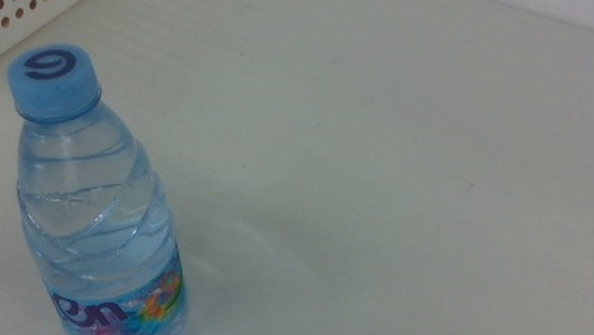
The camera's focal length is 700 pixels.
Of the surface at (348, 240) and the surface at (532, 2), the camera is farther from the surface at (532, 2).
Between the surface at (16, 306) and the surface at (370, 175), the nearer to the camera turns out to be the surface at (16, 306).
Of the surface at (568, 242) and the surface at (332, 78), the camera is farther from the surface at (332, 78).
